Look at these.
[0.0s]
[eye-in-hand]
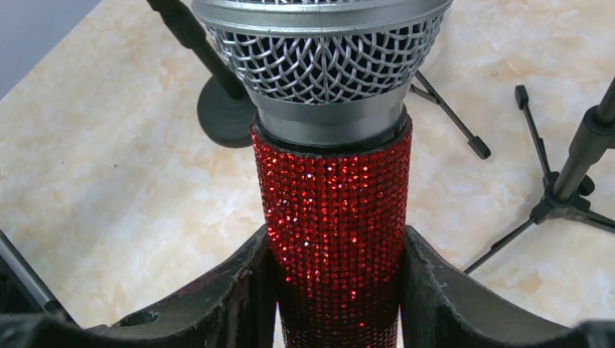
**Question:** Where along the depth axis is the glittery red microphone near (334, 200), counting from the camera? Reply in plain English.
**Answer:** That's 4 in.

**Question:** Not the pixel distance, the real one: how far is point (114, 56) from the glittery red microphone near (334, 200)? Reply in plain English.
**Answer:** 23 in or so.

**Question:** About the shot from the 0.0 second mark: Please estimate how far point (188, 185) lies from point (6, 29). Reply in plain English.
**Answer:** I get 16 in.

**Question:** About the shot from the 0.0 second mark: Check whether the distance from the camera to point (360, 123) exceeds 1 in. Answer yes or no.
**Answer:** yes

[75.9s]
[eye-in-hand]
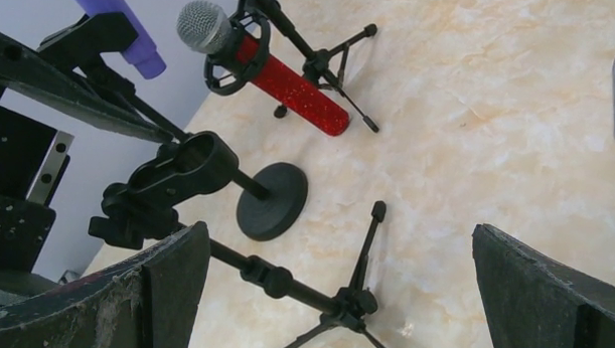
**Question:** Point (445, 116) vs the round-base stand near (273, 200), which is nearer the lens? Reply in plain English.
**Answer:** Point (445, 116) sits closer.

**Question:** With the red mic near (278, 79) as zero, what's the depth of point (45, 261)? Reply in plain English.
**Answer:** Looks like 12 in.

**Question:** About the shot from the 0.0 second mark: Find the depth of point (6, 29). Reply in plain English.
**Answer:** 25 in, roughly.

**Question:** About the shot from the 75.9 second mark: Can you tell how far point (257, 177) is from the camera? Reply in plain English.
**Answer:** It's roughly 24 in from the lens.

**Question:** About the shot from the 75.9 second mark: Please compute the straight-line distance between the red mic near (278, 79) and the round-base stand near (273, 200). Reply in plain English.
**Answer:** Approximately 6 in.

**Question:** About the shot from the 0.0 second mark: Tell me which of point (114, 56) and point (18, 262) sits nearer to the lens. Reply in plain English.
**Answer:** Pretty sure it's point (18, 262).

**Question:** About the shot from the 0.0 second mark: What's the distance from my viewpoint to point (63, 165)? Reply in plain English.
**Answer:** Close to 22 in.

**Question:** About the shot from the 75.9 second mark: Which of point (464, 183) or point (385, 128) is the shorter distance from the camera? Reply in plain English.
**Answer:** I'd say point (464, 183).

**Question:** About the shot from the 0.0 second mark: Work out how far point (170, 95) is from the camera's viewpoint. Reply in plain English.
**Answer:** Approximately 21 in.

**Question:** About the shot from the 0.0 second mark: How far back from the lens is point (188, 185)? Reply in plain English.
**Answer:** Close to 19 in.

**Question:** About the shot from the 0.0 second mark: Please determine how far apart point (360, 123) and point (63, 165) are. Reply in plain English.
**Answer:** Best guess: 22 in.

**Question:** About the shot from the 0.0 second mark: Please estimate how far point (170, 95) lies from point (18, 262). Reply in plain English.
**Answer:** About 10 in apart.

